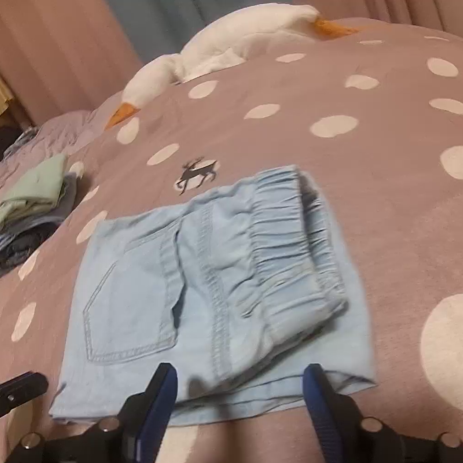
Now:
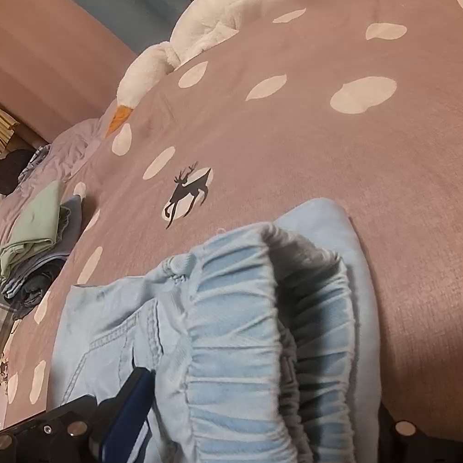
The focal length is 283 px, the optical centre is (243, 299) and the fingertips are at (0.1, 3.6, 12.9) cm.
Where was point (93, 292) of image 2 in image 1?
[126, 220]
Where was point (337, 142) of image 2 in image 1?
[314, 152]
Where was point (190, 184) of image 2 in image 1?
[198, 169]
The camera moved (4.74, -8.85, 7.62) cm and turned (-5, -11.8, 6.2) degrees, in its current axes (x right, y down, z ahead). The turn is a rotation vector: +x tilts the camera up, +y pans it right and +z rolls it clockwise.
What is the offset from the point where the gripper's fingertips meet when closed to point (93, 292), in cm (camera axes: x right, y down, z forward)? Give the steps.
In image 1: (126, 220)
Lens distortion: significant, but it mostly cancels in the depth
Corrected for the turn = (126, 220) rotated by (5, 11.8, -6.2) degrees = (179, 208)
Parallax in x = 179 − 93 = 86 px
Pixels from centre = 179 − 243 = -64 px
Depth = (focal length × move right − pixels from centre × move ahead) / parallax = (283 × 4.74 − (-64) × 7.62) / 86 = (1341.42 − (-487.68)) / 86 = 1829.1 / 86 = 21.3 cm
Right of the camera ≈ -12.6 cm
Down from the camera ≈ -0.6 cm
From the fingertips = (right, down, depth) − fingertips = (-12.6, -0.6, 21.3) − (0.1, 3.6, 12.9) = (-12.7, -4.2, 8.4) cm
Is that point where the fingertips would close? no
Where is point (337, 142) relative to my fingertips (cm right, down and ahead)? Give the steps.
In image 1: (314, 152)
Lens distortion: too large to triangulate
Depth by eye ≈ 17.0 cm
Right of the camera ≈ 6.7 cm
Down from the camera ≈ -11.2 cm
From the fingertips = (right, down, depth) − fingertips = (6.7, -11.2, 17.0) − (0.1, 3.6, 12.9) = (6.6, -14.8, 4.1) cm
Is that point where the fingertips would close? no
